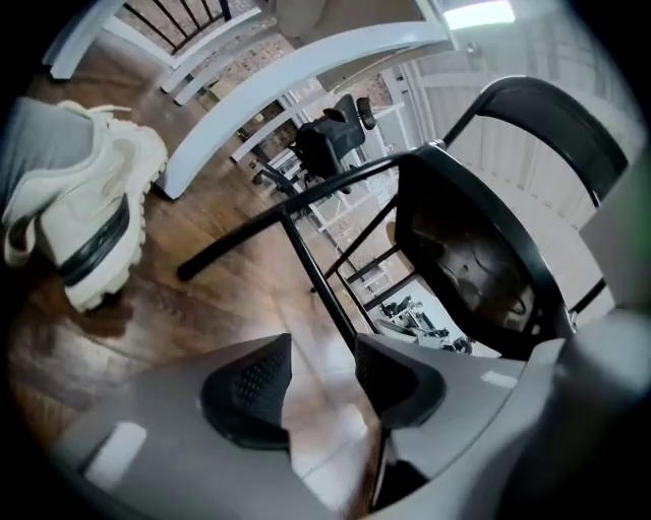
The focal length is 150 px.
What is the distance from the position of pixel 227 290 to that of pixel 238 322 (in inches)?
2.38

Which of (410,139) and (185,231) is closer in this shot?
(185,231)

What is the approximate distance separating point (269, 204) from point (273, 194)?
0.327 m

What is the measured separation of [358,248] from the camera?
3817 millimetres

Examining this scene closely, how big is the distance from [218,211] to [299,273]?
360 mm

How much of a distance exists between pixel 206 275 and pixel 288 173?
1.782m

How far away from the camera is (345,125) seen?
1110 millimetres

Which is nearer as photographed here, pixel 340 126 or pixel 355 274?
pixel 340 126

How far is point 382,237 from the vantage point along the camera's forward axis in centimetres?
387.1

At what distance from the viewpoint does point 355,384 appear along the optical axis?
39.4cm

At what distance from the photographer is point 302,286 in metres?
0.548

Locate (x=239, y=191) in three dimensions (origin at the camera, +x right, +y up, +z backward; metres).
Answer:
(-0.352, 0.282, -0.555)

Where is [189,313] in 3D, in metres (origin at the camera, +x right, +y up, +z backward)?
(-0.180, -0.072, -0.158)

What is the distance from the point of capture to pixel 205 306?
18.8 cm

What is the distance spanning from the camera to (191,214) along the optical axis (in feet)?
0.830

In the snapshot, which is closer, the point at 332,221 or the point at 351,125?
the point at 351,125

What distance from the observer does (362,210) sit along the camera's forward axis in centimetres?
312.3
